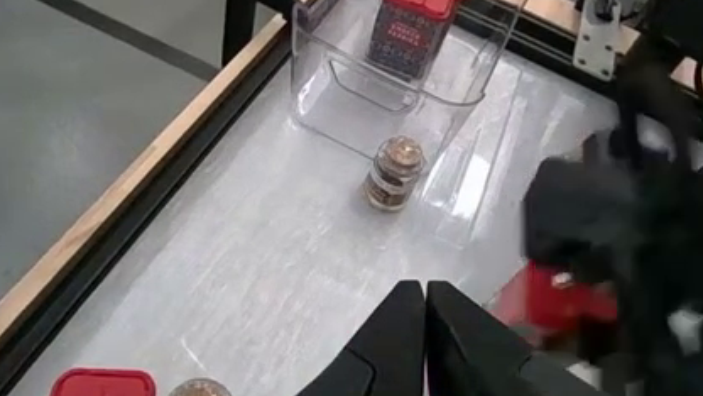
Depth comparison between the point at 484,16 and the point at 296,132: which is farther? The point at 484,16
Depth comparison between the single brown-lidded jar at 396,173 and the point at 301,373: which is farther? The single brown-lidded jar at 396,173
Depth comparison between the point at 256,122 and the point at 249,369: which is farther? The point at 256,122
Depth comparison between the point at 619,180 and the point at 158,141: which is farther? The point at 158,141
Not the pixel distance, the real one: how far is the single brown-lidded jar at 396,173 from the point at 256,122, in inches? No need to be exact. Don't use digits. Six inches
